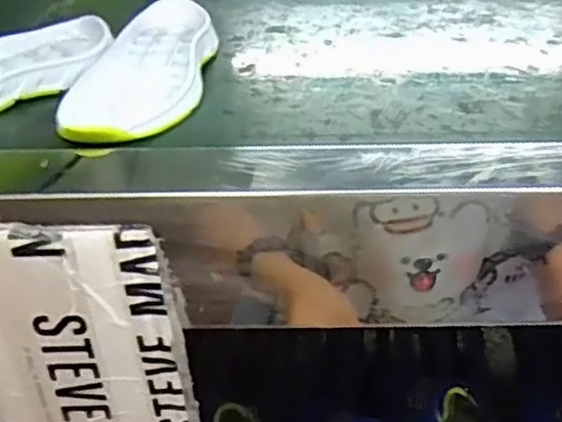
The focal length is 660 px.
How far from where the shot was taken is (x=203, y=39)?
1.491ft

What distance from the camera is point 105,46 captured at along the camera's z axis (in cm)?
44.3

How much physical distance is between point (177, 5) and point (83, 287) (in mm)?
231

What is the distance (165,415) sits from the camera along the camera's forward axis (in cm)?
36.5

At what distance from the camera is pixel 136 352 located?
347 mm

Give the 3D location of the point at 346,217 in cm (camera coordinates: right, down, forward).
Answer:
(7.3, 0.7, 71.4)

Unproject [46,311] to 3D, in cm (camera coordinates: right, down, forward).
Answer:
(-11.2, 5.0, 34.2)

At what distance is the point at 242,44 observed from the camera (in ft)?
1.570

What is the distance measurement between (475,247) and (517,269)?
0.098 m

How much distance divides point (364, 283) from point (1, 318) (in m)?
0.432

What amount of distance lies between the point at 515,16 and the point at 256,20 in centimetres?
19.5

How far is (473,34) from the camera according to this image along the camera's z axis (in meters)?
0.458

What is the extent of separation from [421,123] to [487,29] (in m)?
0.149

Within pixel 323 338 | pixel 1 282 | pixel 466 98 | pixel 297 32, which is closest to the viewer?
pixel 1 282

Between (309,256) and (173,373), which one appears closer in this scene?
(173,373)

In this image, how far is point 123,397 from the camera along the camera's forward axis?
362mm

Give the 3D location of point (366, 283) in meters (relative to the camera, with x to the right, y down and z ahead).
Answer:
(0.095, 0.079, 0.712)

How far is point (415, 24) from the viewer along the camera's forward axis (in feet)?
1.591

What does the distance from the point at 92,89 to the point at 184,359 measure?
167 millimetres

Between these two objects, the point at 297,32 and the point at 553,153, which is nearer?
the point at 553,153

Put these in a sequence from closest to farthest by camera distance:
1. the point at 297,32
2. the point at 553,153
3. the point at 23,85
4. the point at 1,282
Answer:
the point at 553,153, the point at 1,282, the point at 23,85, the point at 297,32

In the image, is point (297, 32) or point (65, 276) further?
point (297, 32)

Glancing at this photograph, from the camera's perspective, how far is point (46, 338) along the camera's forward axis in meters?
0.350
